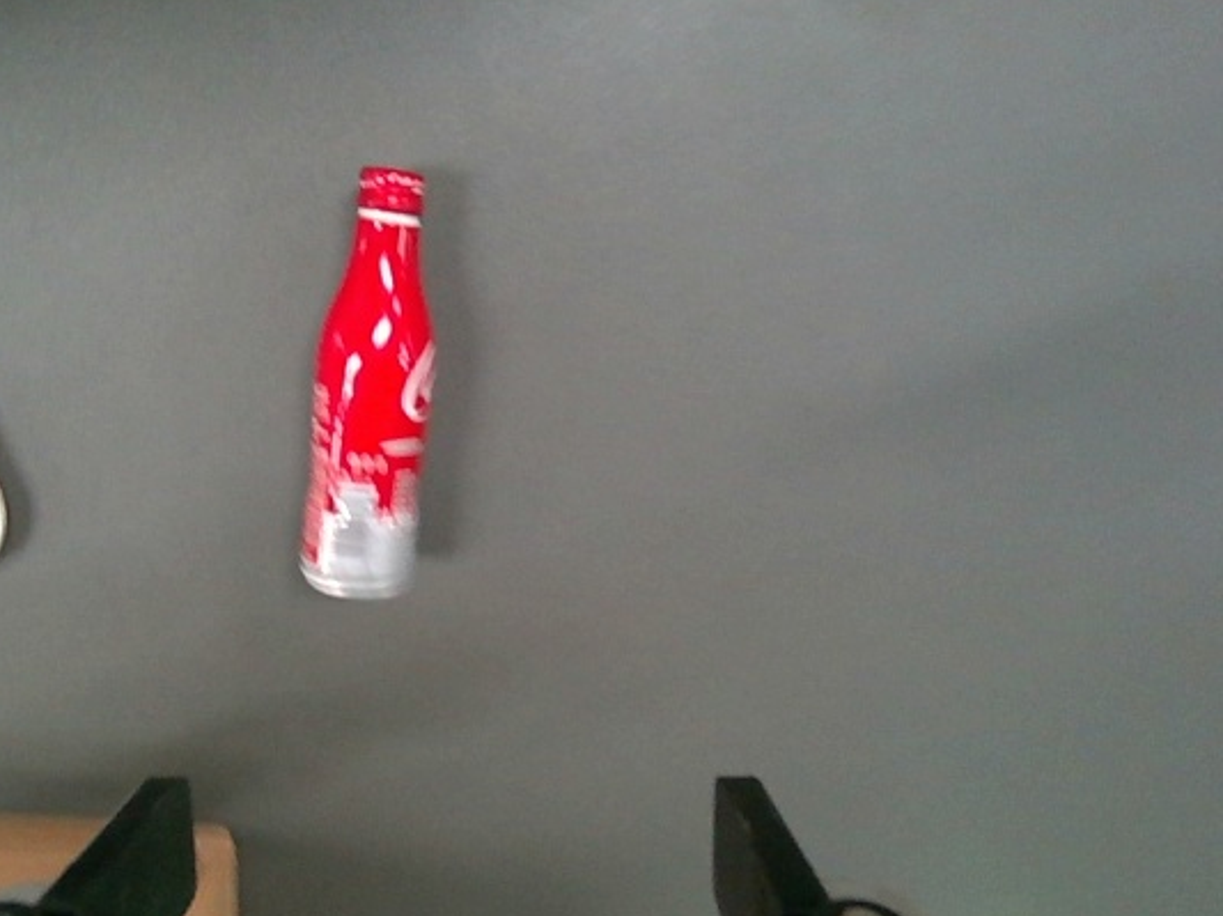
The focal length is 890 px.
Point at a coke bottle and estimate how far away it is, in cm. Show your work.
Location: (375, 361)
Endpoints: (352, 595), (395, 168)
Size in the image = sqrt((395 - 352)^2 + (595 - 168)^2) = 429 px
Physical size ≈ 18.8 cm
Depth = focal length * physical size / size in the image = 890 * 18.8 / 429 = 39.0 cm
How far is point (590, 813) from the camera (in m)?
0.49
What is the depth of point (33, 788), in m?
0.47
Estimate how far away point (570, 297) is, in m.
0.41
